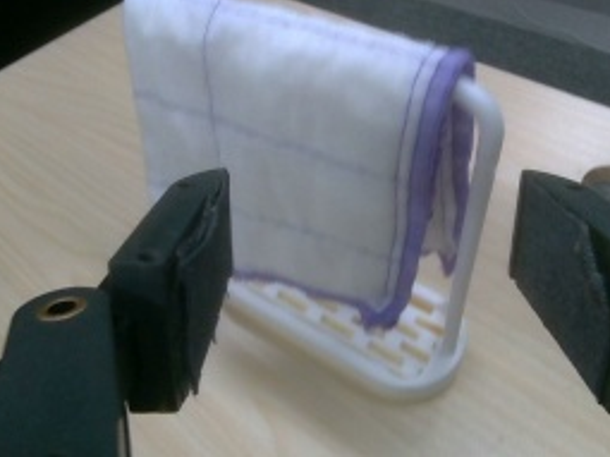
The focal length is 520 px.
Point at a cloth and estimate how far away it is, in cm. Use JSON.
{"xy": [295, 99], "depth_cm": 17.9}
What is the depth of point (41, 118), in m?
0.470
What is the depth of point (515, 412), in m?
0.270
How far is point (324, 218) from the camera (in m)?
0.208
